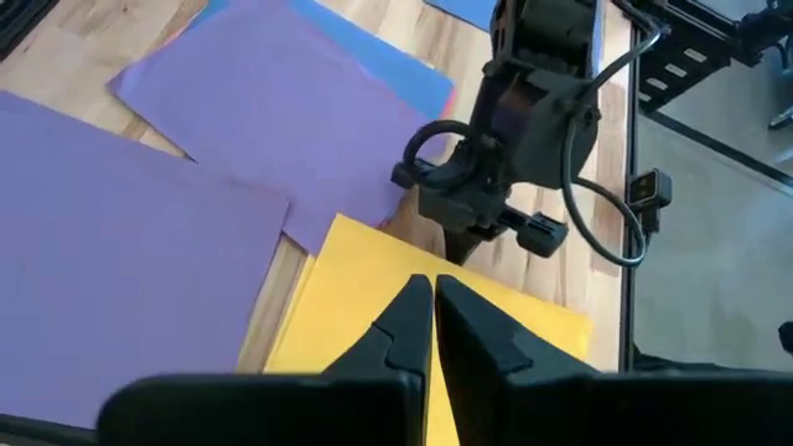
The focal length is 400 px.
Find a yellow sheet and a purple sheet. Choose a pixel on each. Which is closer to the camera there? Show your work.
Yellow sheet: pixel (367, 262), depth ≈ 42.1 cm
Purple sheet: pixel (139, 237), depth ≈ 36.5 cm
Depths: 36.5 < 42.1
Closer to the camera: purple sheet
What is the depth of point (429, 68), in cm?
54.1
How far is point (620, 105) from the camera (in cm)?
63.7
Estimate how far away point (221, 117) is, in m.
0.431
